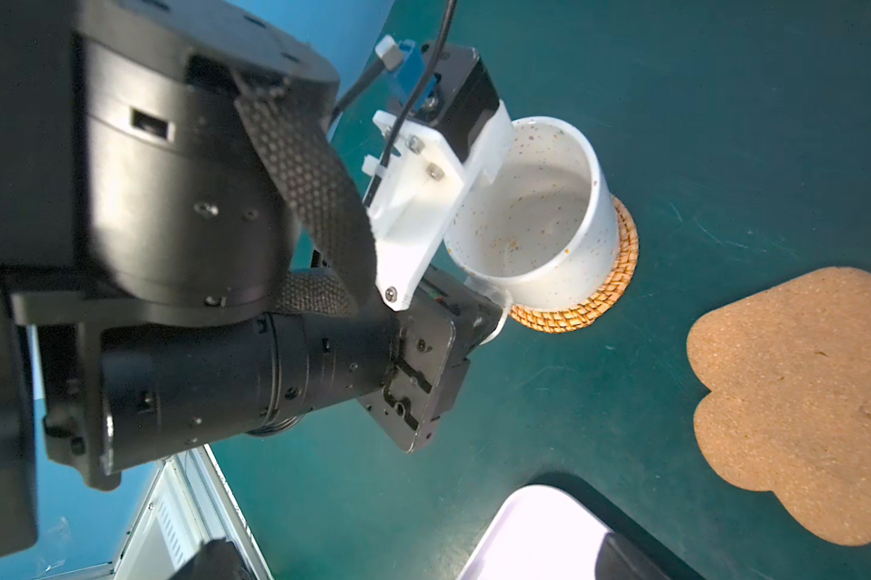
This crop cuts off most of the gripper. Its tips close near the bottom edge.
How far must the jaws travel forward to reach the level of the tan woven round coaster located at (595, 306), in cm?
Around 19.3 centimetres.
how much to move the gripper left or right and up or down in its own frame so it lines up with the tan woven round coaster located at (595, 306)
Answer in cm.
13.5 centimetres right, then 2.4 centimetres down.
